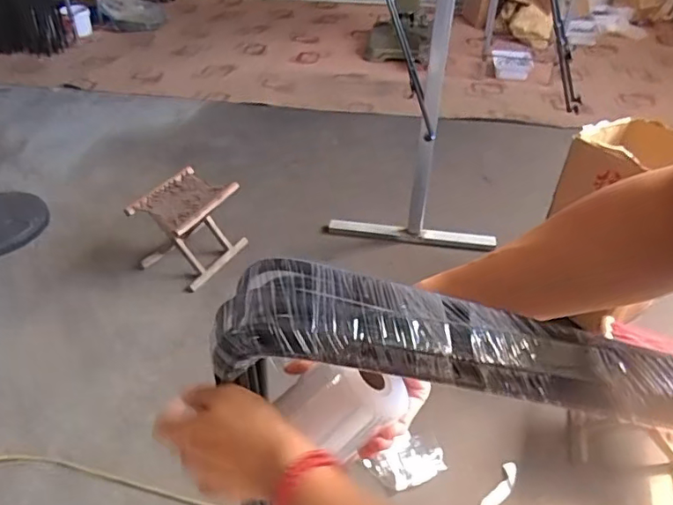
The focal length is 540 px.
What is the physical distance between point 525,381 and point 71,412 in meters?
1.324

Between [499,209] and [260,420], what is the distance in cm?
180.4

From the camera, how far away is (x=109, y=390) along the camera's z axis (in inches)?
54.64

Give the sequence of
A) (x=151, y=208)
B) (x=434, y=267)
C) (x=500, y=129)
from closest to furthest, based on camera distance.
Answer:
(x=151, y=208) → (x=434, y=267) → (x=500, y=129)

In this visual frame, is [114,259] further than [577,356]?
Yes

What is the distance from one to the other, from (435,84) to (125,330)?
4.076ft

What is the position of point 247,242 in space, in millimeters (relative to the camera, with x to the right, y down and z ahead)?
(-326, -35, 1963)

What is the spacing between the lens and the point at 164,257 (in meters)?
1.869

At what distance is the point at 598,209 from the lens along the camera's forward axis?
0.347m

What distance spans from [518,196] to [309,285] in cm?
180.4

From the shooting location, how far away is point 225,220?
204.6 centimetres

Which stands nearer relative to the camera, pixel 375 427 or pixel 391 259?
pixel 375 427

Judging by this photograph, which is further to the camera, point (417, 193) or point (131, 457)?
point (417, 193)

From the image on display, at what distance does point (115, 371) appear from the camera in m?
1.429

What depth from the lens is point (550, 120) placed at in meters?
2.673

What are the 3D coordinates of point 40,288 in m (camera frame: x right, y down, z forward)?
(-0.947, 0.115, 1.711)

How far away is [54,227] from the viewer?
6.346ft

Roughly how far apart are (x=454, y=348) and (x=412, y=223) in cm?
171.9

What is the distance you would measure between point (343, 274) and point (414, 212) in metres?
1.700

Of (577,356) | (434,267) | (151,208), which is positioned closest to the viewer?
(577,356)

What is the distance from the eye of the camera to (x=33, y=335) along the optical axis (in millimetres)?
1566

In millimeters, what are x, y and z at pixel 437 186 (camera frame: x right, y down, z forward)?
(413, -271, 2219)

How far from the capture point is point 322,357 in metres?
0.334
